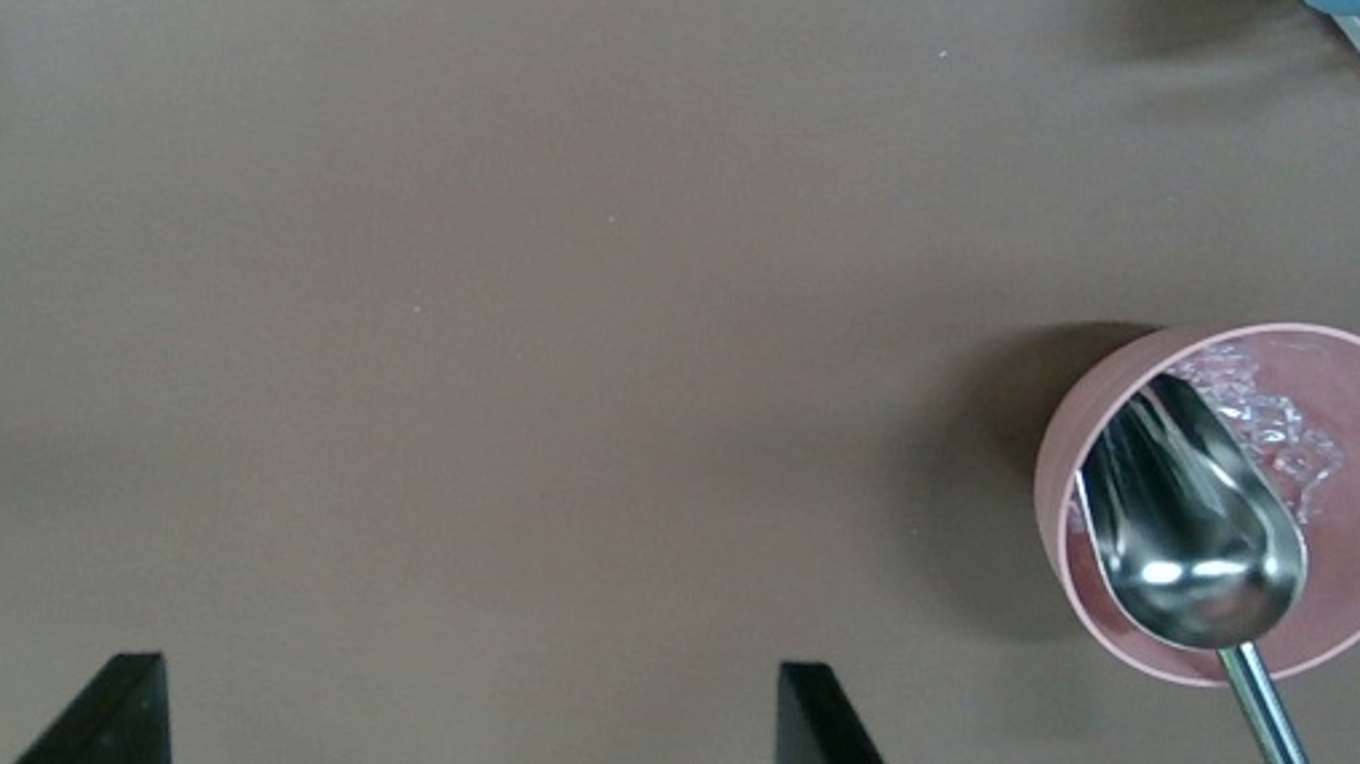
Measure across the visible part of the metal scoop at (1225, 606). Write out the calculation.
True size ≈ 8.0 cm
Edge pixels: (1174, 644), (1306, 548)
Size in pixels = √((1306 − 1174)² + (644 − 548)²) = 163 px
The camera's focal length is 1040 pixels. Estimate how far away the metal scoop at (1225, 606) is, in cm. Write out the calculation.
Distance = focal length × true size ÷ size in pixels = 1040 × 8.0 ÷ 163 = 51.0 cm
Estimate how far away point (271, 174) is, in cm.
55.3
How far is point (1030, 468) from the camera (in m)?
0.601
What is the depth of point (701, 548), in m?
0.609
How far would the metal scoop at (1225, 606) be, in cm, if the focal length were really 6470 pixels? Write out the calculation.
Distance = focal length × true size ÷ size in pixels = 6470 × 8.0 ÷ 163 = 317.5 cm
